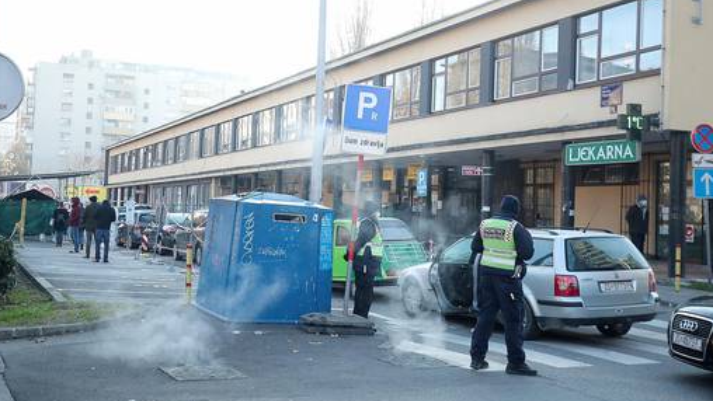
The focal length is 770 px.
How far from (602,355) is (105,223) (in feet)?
49.9

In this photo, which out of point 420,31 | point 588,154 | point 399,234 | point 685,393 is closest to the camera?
point 685,393

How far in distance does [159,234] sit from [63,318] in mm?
16182

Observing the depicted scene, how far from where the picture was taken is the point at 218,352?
27.6 feet

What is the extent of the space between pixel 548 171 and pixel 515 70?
5284 mm

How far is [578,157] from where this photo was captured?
20101mm

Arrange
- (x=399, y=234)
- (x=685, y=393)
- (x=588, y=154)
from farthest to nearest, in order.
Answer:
(x=588, y=154) > (x=399, y=234) > (x=685, y=393)

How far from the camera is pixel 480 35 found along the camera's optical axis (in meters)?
24.6

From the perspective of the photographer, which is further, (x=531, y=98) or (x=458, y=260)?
(x=531, y=98)

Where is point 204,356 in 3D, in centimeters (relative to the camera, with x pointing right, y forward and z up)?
(-161, 816, -166)

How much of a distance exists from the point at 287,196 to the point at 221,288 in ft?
5.40

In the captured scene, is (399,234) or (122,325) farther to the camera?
(399,234)

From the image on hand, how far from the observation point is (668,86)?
59.2ft

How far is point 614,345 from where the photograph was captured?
995cm

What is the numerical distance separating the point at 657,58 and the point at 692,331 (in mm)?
12928

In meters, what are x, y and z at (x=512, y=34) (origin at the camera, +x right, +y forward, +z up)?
(4.69, 23.27, 4.98)

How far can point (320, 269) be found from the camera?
1059 cm

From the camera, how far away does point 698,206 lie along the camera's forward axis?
70.7ft

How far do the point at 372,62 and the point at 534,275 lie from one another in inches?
861

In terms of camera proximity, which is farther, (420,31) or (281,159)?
(281,159)

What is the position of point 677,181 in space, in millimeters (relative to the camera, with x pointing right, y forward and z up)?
(7490, 18189, 442)

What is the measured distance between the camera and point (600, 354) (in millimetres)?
9261

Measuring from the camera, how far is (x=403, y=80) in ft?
95.3
